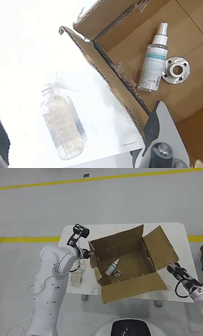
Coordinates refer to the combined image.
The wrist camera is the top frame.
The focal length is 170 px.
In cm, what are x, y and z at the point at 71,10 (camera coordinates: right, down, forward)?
(-6.7, -16.8, 37.8)

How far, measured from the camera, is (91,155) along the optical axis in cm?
40.0

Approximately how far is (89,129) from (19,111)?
18.8 centimetres

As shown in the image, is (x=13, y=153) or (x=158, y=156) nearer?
(x=158, y=156)

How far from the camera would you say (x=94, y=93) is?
38.8 centimetres

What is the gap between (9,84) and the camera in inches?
15.62

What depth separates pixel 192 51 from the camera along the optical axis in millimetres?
377

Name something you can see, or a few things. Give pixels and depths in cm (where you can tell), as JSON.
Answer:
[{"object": "round metal flange", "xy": [176, 69], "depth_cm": 37.2}, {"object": "small spray bottle", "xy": [155, 59], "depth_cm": 34.7}, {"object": "clear plastic bottle", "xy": [64, 125]}]

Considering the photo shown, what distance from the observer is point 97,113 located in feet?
1.28

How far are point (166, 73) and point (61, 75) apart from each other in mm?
230

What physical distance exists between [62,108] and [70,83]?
0.203 feet

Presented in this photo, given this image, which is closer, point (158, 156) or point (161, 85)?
point (158, 156)

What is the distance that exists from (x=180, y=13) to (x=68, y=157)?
394 millimetres

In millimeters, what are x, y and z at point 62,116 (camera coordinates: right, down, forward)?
(-89, 74, 371)

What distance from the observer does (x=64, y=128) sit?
0.37 meters

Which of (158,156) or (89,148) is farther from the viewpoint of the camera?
(89,148)

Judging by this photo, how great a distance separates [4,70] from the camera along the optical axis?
395 mm

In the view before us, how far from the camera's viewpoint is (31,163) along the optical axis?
41.0 cm
